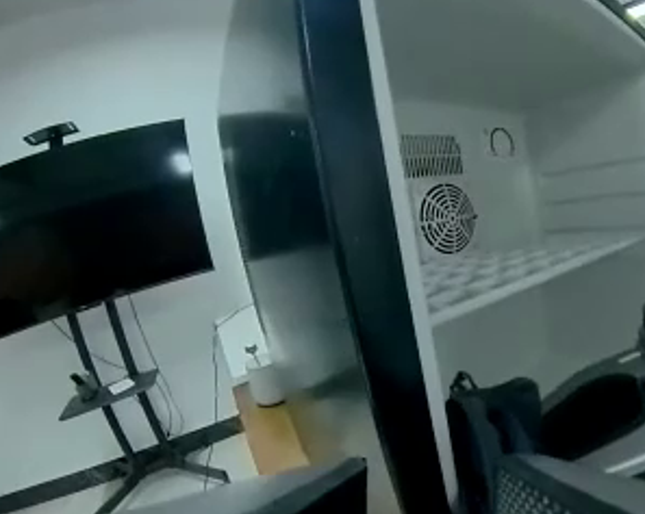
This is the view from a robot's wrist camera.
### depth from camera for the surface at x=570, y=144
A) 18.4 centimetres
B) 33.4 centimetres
B)

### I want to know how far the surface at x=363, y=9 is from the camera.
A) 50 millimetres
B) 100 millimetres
B)

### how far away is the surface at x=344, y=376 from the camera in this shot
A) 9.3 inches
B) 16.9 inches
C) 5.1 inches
C)

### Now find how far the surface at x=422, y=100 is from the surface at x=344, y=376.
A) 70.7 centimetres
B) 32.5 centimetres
B)

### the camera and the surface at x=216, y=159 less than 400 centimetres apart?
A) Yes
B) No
A)

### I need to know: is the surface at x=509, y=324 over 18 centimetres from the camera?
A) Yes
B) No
A)

